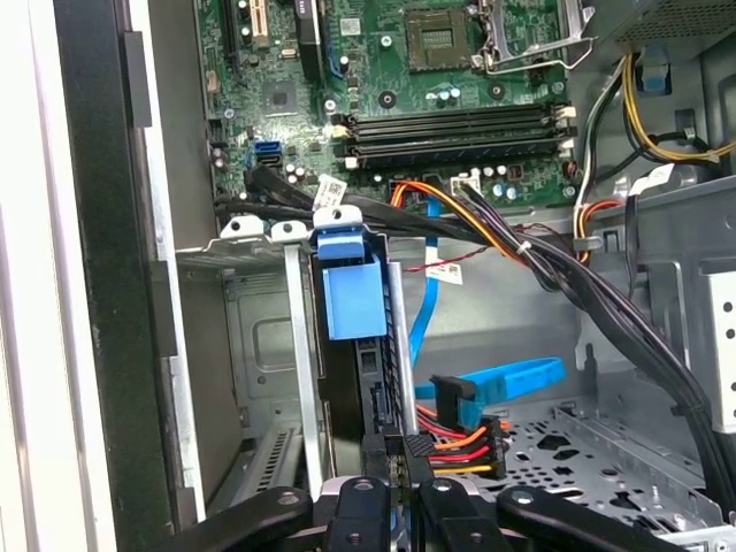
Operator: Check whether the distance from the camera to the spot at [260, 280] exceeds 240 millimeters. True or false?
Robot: true
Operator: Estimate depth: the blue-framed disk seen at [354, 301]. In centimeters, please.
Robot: 16.4 centimeters
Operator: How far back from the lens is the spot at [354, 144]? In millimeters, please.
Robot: 297 millimeters
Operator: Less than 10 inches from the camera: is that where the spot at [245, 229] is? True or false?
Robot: true
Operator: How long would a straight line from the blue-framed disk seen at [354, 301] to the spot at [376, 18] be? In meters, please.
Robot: 0.232 meters
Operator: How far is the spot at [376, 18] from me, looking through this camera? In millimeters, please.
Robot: 305 millimeters
